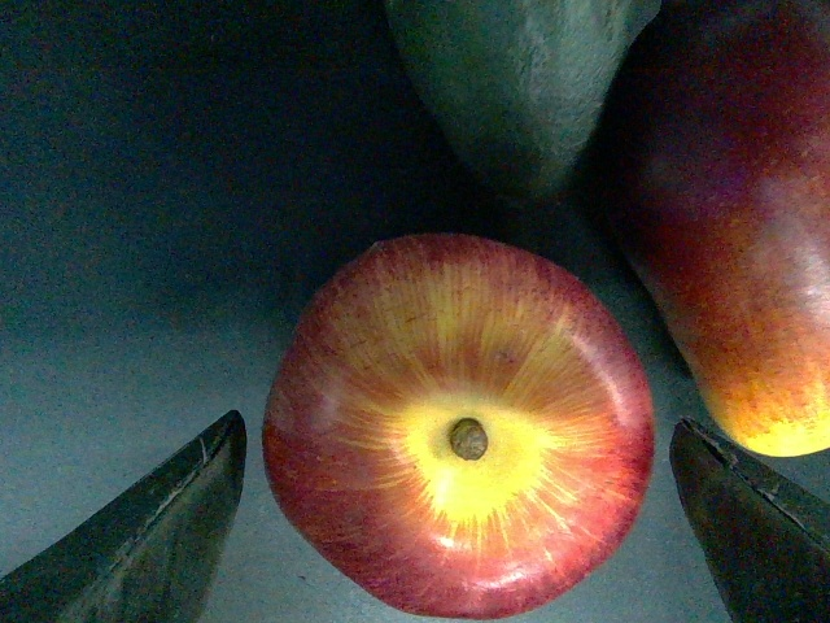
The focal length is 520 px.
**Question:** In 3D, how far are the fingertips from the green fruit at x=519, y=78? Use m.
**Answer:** ~0.072 m

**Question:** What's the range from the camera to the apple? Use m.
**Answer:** ~0.088 m

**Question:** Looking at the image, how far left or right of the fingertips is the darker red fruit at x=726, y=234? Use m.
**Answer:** 0.058 m right

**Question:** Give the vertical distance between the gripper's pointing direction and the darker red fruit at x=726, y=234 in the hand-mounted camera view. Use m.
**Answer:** 0.031 m up

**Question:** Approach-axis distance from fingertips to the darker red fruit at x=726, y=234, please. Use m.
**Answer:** ~0.027 m

